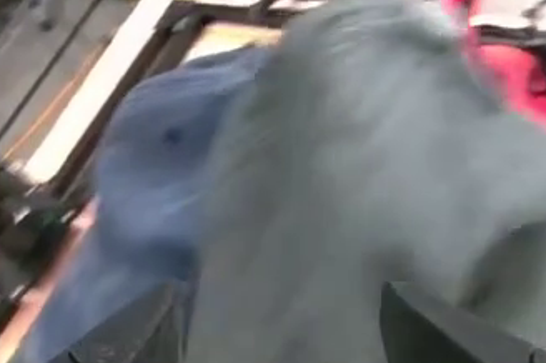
can u tell if the cloth at [137, 255] is left or right of gripper
Left
Guess how far the cloth at [137, 255] is from the lens. Answer in centimetres.
28.6 cm
